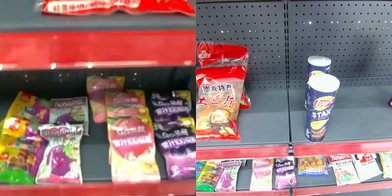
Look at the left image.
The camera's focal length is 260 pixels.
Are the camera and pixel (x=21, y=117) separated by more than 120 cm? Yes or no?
no
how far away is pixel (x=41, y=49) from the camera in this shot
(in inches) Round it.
around 11 in
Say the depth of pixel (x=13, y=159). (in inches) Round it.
around 23 in
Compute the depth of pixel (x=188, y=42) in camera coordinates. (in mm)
around 293 mm
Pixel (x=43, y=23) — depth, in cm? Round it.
around 27 cm
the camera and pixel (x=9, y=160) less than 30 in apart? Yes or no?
yes
